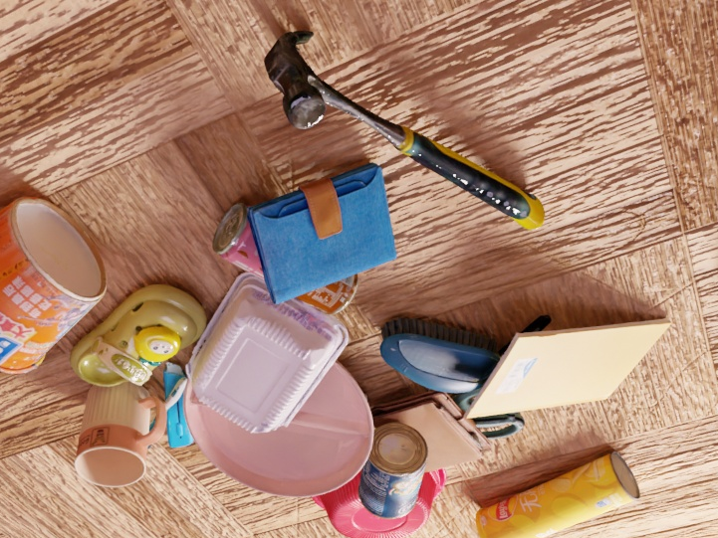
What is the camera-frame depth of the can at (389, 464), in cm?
111.3
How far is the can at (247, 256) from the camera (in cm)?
91.4
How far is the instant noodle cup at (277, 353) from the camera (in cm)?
98.9
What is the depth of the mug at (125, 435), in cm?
108.6
